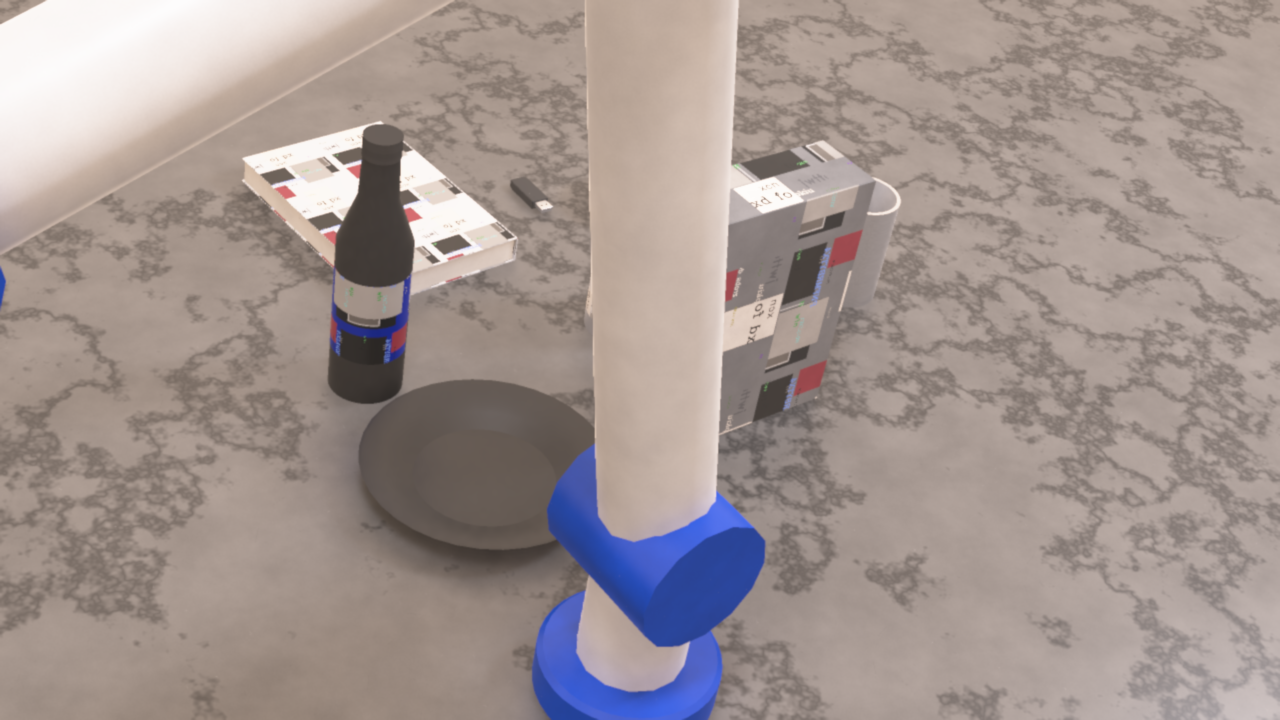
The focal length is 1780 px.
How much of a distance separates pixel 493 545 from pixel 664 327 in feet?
1.230

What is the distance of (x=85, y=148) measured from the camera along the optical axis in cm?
66.3

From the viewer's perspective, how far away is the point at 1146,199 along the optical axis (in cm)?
185.8

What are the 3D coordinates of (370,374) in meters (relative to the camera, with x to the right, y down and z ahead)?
(-0.211, 0.011, 1.392)

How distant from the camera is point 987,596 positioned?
1344 mm

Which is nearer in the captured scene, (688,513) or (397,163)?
(688,513)

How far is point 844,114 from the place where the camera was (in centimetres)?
190.3

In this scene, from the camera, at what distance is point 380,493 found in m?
1.304

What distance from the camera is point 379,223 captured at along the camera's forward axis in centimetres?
131.8

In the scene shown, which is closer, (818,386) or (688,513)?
(688,513)

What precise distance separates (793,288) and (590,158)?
50.4 cm

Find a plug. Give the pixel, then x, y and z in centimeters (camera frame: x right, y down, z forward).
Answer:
(530, 194), at (-10.3, -15.6, 167.0)

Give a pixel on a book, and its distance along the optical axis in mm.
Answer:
[429, 199], 1609 mm

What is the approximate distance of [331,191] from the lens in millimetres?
1595

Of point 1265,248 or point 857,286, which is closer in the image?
point 857,286

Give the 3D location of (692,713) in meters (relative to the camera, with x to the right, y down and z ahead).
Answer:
(0.034, 0.232, 1.167)

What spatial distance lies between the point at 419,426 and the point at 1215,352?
758 mm

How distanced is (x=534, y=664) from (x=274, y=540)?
22.1cm

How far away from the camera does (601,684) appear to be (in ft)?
3.839
